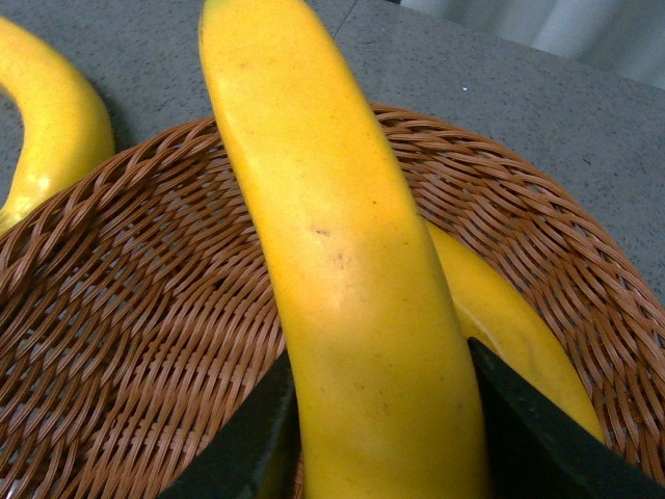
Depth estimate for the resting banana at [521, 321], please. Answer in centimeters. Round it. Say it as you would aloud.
Sixteen centimetres.

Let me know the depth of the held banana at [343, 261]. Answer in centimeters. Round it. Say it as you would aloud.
Seven centimetres.

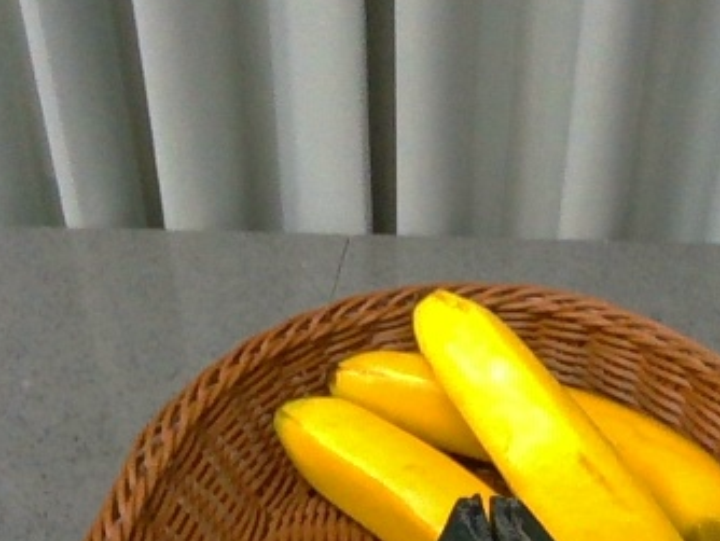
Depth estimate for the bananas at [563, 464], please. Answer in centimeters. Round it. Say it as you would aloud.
Twenty-nine centimetres.

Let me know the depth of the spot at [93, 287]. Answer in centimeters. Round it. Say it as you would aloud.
Fifty-six centimetres.

